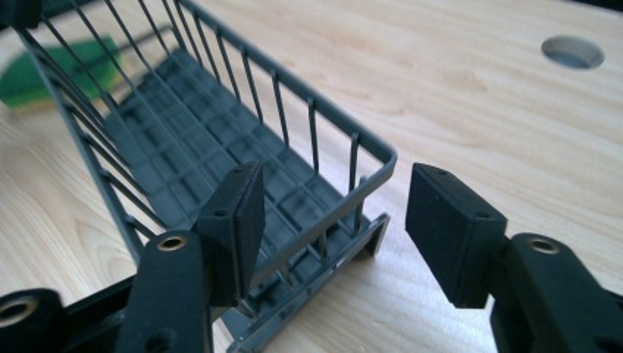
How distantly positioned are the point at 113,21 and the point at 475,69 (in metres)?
0.405

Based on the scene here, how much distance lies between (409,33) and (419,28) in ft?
0.043

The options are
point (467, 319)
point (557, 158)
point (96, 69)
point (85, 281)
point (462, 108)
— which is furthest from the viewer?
point (96, 69)

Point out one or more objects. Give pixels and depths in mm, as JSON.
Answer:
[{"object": "green sponge", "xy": [21, 80], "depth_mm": 290}]

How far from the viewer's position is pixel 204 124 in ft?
0.776

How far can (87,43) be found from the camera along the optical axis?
1.004 feet

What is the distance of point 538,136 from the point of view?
0.784ft

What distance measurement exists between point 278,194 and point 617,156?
239 millimetres

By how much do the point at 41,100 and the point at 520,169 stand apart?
415mm

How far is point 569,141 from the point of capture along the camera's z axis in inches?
9.19

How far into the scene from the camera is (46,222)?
0.755 feet

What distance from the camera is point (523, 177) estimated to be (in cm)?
22.0

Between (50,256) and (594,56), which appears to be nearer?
(50,256)

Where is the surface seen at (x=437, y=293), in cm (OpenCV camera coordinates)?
(7.2, 6.7, 18.3)

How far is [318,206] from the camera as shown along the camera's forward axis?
0.192 metres

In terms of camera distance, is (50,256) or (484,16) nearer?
(50,256)

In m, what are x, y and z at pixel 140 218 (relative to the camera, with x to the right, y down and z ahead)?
(-0.119, 0.029, 0.221)

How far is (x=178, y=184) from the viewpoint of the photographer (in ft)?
0.689
